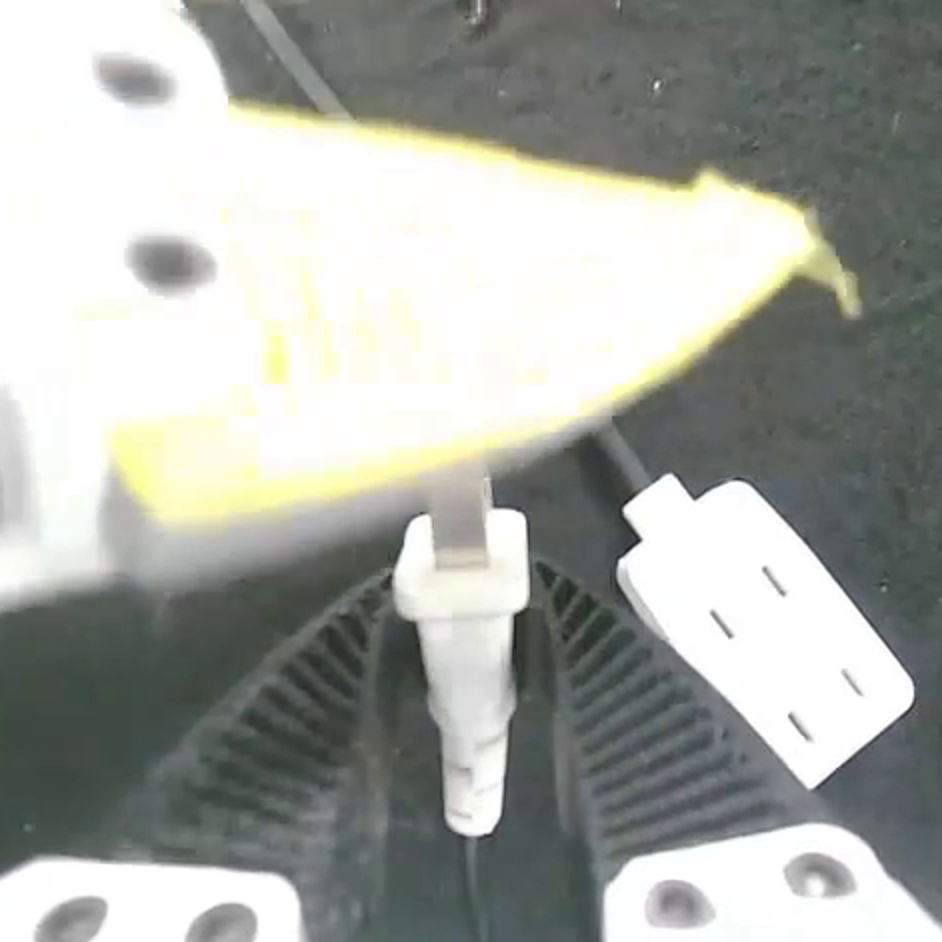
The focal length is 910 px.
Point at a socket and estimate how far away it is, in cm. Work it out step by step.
Location: (769, 645)
Edge pixels: (642, 495), (873, 739)
Span in the image = √((873 - 642)² + (739 - 495)²) = 336 px
Actual span ≈ 5.6 cm
Distance = focal length · actual span / span in the image = 910 · 5.6 / 336 = 15.2 cm
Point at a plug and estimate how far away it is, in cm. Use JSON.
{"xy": [473, 701], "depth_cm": 11.8}
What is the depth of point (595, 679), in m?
0.104
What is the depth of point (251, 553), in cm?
17.0
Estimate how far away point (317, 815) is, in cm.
8.4
